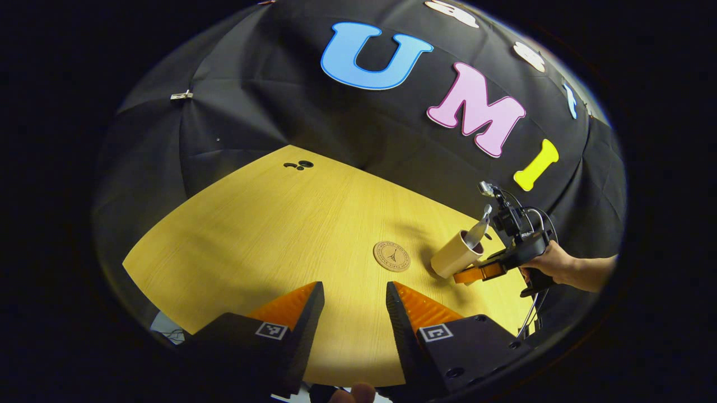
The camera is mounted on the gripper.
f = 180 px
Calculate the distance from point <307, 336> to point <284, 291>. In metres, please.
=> About 0.164 metres.
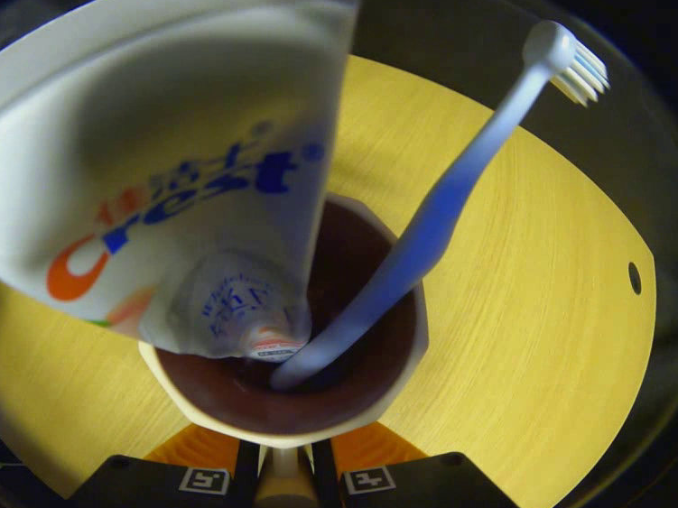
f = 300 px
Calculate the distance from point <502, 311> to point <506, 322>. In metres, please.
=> About 0.010 metres.
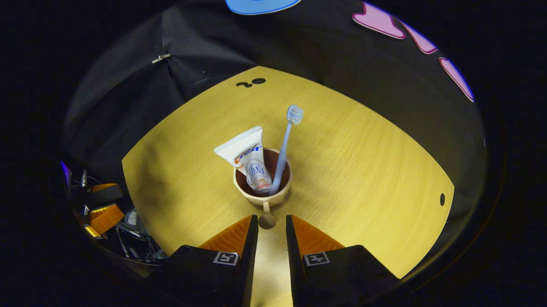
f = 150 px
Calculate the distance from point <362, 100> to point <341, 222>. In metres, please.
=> About 0.418 metres.
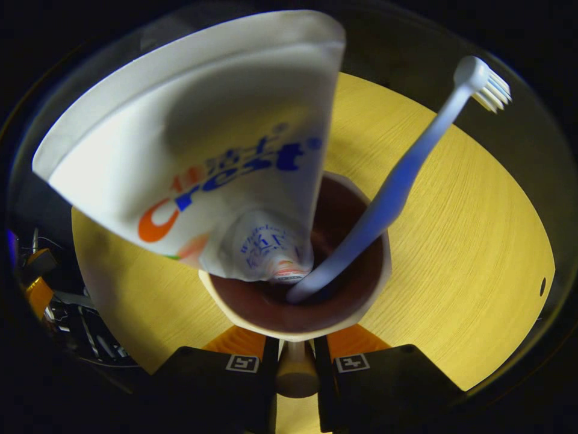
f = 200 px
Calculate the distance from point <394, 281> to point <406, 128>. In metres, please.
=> About 0.265 metres.
